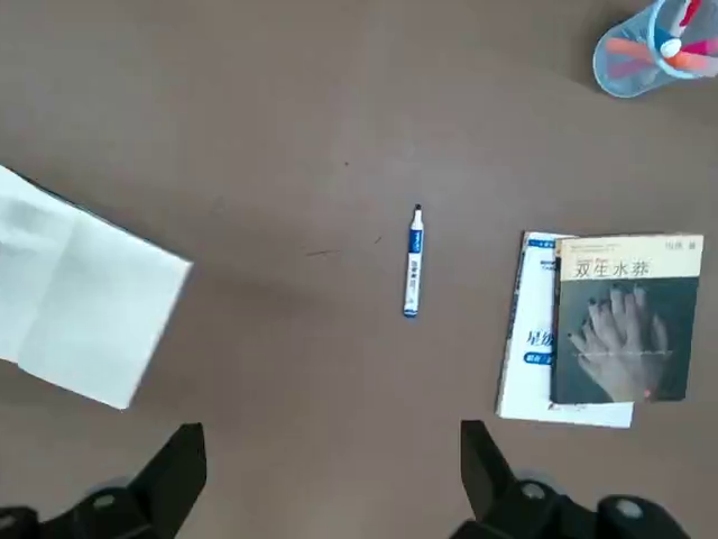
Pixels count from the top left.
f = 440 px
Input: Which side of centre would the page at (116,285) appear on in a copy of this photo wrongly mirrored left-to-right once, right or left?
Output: right
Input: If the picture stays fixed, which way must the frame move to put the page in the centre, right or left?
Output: left
